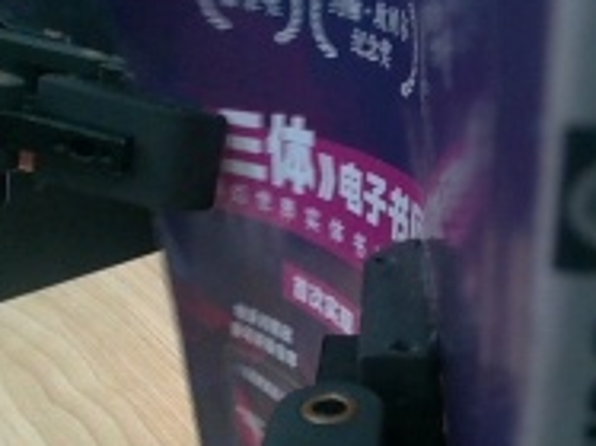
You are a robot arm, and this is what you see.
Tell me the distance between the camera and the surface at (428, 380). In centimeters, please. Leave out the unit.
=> 7.8
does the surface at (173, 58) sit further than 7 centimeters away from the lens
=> Yes
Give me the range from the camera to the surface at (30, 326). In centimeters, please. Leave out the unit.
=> 47.9
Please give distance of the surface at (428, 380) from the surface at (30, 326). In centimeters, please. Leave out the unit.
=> 44.5
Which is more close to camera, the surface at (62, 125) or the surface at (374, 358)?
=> surface at (374, 358)
